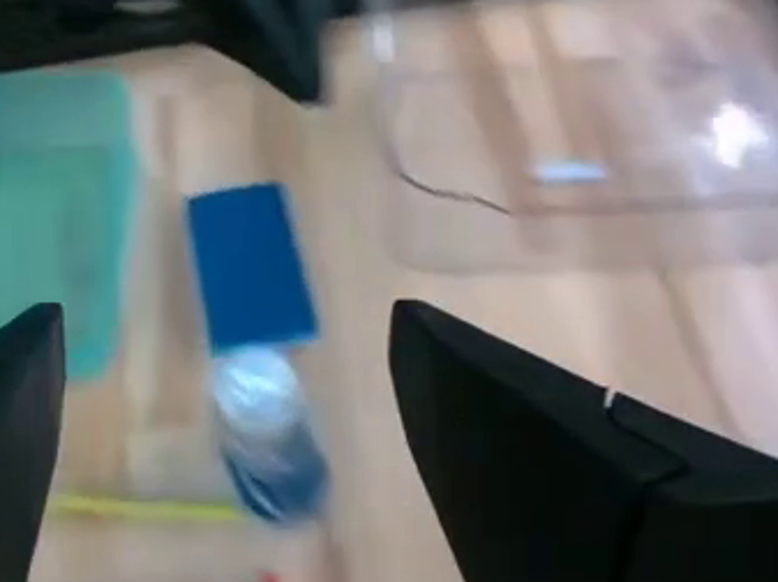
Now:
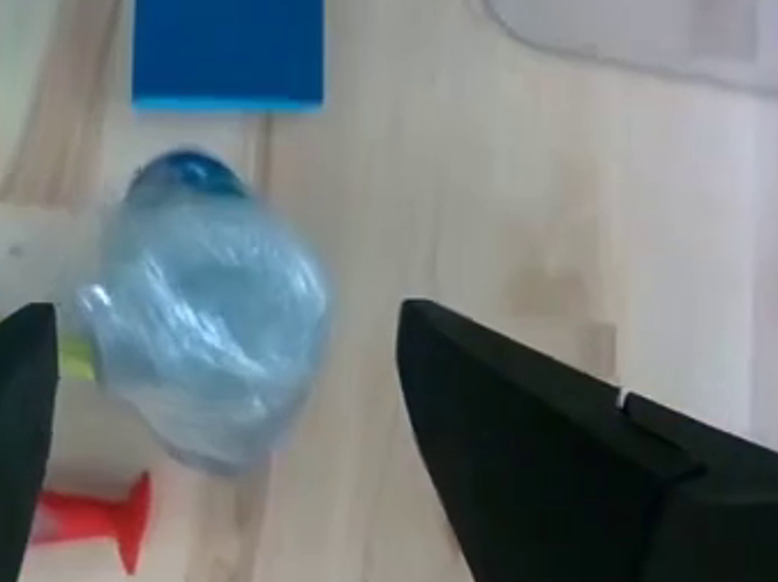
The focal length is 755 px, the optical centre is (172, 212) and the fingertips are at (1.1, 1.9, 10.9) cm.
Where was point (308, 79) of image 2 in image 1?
[307, 317]
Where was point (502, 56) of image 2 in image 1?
[413, 280]
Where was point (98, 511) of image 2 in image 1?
out of view
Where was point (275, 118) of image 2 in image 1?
[294, 353]
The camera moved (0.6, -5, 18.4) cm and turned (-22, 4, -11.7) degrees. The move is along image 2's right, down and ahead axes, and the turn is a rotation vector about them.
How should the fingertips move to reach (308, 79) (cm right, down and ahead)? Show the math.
Same point in image 1: (307, 317)
Lens distortion: small
Corrected for the turn = (307, 317) rotated by (22, -4, 11.7) degrees = (260, 45)
Shift in x = 260 - 308 = -48 px
Pixels from centre = 260 - 172 = 88 px
Depth = (focal length * move right - pixels from centre * move ahead) / shift = (755 * 0.6 - 88 * 18.4) / (-48) = (453 - 1619.2) / (-48) = -1166.2 / (-48) = 24.3 cm
Right of the camera = (x - centre x) * depth / focal length = (308 - 172) * 24.3 / 755 = 4.4 cm
Down from the camera = (y - centre y) * depth / focal length = (79 - 212) * 24.3 / 755 = -4.3 cm
From the fingertips = (right, down, depth) - fingertips = (4.4, -4.3, 24.3) - (1.1, 1.9, 10.9) = (3.3, -6.2, 13.4) cm
Between the fingers? no
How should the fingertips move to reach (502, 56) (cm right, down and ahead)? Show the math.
Same point in image 1: (413, 280)
Lens distortion: small
Corrected for the turn = (413, 280) rotated by (22, -4, 11.7) degrees = (373, 31)
Shift in x = 373 - 502 = -129 px
Pixels from centre = 373 - 172 = 201 px
Depth = (focal length * move right - pixels from centre * move ahead) / shift = (755 * 0.6 - 201 * 18.4) / (-129) = (453 - 3698.4) / (-129) = -3245.4 / (-129) = 25.2 cm
Right of the camera = (x - centre x) * depth / focal length = (502 - 172) * 25.2 / 755 = 11.0 cm
Down from the camera = (y - centre y) * depth / focal length = (56 - 212) * 25.2 / 755 = -5.2 cm
From the fingertips = (right, down, depth) - fingertips = (11.0, -5.2, 25.2) - (1.1, 1.9, 10.9) = (9.9, -7.1, 14.3) cm
Between the fingers? no
